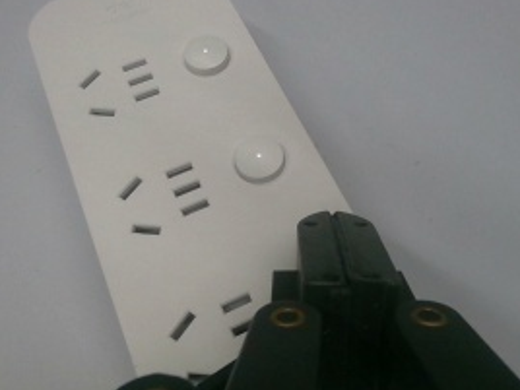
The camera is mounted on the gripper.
The round white button at pixel column 206, row 49 is approximately 1.4 cm in width.
In camera coordinates, the round white button at pixel column 206, row 49 has a depth of 13.6 cm.
